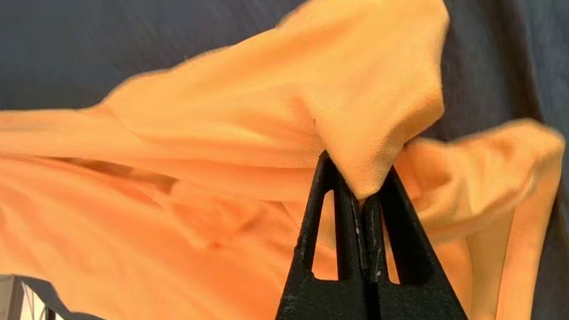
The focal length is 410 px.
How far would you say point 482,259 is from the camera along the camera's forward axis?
0.148m

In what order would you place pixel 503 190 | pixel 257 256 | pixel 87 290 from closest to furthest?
pixel 503 190
pixel 257 256
pixel 87 290

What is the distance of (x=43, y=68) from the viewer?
35.0cm

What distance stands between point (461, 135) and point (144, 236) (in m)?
0.183

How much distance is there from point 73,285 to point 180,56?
175mm

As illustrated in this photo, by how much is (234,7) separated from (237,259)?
5.73 inches

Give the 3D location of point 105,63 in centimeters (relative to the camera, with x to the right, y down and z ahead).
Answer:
(-12.7, -6.9, 30.4)

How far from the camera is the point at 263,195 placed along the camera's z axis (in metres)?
0.193

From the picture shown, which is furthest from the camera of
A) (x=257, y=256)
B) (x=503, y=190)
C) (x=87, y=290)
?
(x=87, y=290)

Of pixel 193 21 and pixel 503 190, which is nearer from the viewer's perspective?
pixel 503 190

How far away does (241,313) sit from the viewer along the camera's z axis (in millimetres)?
213

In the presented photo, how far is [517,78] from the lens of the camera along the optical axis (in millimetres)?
167

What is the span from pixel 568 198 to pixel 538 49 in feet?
0.207

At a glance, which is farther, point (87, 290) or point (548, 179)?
point (87, 290)

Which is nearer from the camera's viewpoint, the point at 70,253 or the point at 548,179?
the point at 548,179

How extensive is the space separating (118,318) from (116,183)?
9.1 centimetres

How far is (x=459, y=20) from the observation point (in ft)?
0.602

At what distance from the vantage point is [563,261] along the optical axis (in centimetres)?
14.9

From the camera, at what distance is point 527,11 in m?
0.164

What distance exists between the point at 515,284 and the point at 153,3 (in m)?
0.266

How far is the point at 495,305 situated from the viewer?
0.493 feet

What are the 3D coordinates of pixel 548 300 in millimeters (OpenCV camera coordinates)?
(106, 57, 152)

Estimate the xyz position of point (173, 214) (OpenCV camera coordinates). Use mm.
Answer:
(-61, 30, 230)
